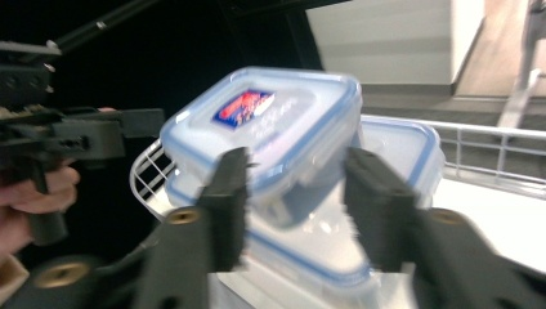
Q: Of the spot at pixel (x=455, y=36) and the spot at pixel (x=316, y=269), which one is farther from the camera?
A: the spot at pixel (x=455, y=36)
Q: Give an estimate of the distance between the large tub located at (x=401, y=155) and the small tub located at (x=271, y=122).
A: 86 mm
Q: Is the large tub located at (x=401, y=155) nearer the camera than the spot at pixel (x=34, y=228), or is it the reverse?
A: the large tub located at (x=401, y=155)
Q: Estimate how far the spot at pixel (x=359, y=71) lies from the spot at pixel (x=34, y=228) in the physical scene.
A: 1726 mm
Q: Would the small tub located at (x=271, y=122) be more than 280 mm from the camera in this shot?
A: no
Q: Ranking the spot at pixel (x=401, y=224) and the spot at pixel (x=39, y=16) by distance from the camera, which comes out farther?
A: the spot at pixel (x=39, y=16)
